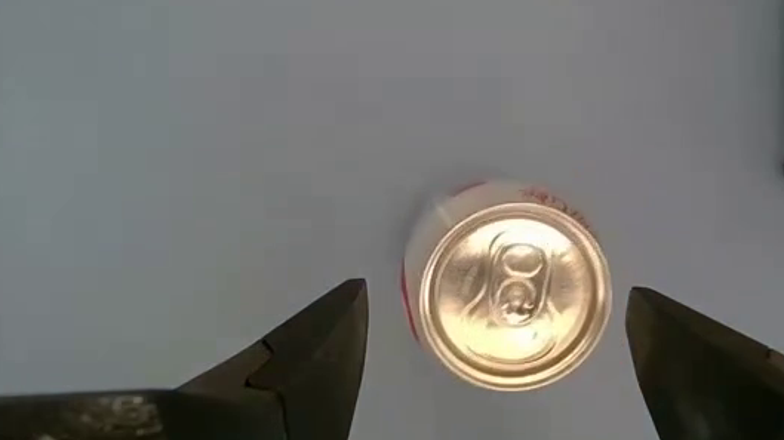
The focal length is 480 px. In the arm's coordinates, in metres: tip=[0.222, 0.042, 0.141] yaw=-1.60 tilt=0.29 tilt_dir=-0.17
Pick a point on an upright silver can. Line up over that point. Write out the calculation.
Upright silver can: at (501, 285)
Going straight down, the gripper lands at: (494, 290)
Offset right in the image ≈ 0.002 m
Offset up in the image ≈ 0.002 m
Image right, in the arm's axes = (cos(yaw), sin(yaw)) = (cos(-1.60), sin(-1.60)) = (-0.029, -1.000)
Image up, in the arm's axes = (-sin(yaw), cos(yaw)) = (1.000, -0.029)
Move = offset right × image right + offset up × image up = 0.002 × (-0.029, -1.000) + 0.002 × (1.000, -0.029) = (0.002, -0.002) m
Goal = tip + move = (0.222, 0.042) + (0.002, -0.002) = (0.224, 0.040) m
Distance to move = √(0.002² + (-0.002)²) = 0.003 m
Lined up to begin with (within 0.02 m)? 0.003 < 0.02, so yes
